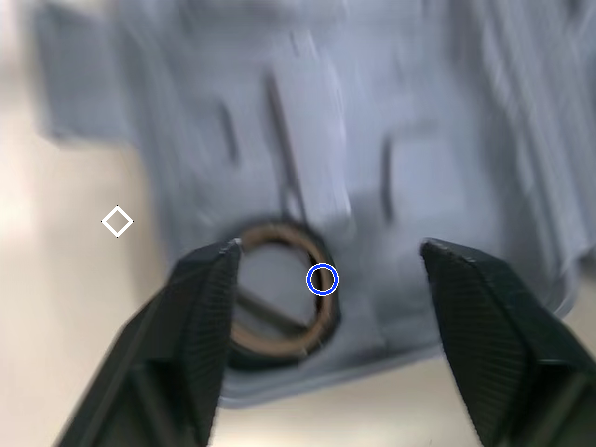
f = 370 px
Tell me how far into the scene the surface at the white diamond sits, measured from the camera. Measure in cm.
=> ~12.3 centimetres
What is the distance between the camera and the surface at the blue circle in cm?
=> ~11.6 centimetres
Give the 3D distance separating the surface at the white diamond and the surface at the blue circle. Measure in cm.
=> ~7.1 centimetres
